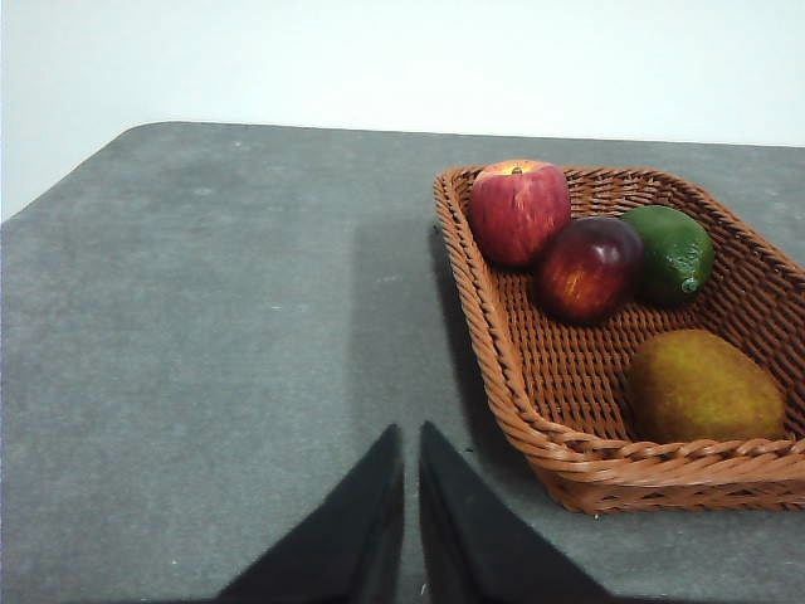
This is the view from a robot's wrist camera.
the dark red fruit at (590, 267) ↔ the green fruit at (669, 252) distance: 0.06 metres
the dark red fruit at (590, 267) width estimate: 0.06 metres
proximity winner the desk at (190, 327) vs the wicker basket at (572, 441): the wicker basket
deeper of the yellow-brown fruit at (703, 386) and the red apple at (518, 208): the red apple
